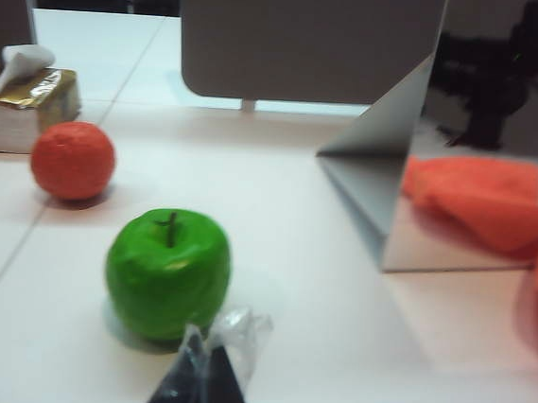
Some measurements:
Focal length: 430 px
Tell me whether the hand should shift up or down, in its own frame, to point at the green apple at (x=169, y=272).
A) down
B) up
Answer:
A) down
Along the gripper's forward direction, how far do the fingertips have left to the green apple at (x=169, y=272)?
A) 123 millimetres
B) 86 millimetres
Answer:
A) 123 millimetres
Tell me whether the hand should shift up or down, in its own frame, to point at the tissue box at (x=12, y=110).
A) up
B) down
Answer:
B) down
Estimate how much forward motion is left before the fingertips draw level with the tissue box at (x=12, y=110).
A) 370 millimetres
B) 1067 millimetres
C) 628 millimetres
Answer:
A) 370 millimetres
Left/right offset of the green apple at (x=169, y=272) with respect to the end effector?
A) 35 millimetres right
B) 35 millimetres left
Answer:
B) 35 millimetres left
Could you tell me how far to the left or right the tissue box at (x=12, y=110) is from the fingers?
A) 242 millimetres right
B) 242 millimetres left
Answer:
B) 242 millimetres left
